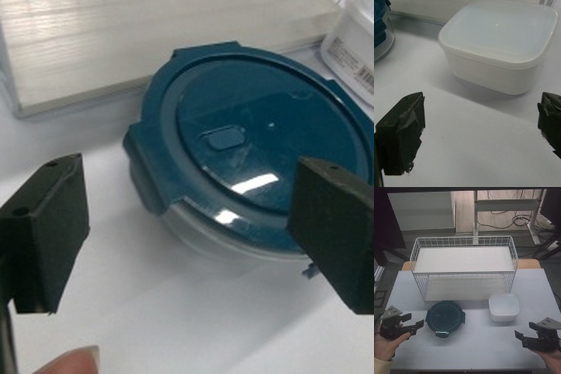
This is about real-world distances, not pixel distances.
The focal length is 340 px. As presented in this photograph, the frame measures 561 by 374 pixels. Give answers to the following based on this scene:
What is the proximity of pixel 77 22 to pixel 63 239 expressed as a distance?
0.267 m

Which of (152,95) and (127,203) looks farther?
(127,203)

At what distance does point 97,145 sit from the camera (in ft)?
0.807

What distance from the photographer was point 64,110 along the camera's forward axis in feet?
0.839

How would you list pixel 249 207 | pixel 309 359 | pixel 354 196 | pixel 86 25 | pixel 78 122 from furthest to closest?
pixel 86 25, pixel 78 122, pixel 309 359, pixel 249 207, pixel 354 196

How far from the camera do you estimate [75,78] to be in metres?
0.255

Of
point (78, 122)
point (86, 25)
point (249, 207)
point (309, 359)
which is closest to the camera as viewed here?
point (249, 207)

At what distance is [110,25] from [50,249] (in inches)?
10.84

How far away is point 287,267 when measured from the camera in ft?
0.758

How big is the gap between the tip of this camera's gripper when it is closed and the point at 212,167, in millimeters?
66

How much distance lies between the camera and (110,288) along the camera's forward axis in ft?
0.636

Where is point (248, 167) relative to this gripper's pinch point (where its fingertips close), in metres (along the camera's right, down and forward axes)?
(0.033, -0.006, 0.070)

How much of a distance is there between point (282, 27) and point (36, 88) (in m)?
0.267

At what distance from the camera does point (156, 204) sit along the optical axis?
6.49 inches

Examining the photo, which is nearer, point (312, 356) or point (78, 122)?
point (312, 356)

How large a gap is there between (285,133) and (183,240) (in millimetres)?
90

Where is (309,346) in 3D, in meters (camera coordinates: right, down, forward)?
(0.073, 0.095, 0.206)

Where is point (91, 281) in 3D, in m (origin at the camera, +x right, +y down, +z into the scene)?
(-0.056, 0.055, 0.193)

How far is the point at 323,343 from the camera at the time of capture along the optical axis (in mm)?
209

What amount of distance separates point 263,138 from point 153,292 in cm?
11.0

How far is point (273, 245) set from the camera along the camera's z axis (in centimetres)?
16.1

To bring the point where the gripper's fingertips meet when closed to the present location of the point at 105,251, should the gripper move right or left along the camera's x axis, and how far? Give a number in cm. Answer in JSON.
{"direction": "left", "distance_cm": 4.9}

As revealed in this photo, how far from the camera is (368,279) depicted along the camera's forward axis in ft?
0.267

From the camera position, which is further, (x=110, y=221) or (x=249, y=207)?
(x=110, y=221)

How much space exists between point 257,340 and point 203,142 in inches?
4.72

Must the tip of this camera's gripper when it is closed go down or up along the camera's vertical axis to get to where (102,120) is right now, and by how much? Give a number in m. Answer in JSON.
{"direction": "up", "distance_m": 0.047}

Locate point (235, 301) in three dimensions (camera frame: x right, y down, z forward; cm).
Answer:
(3.0, 7.0, 20.9)
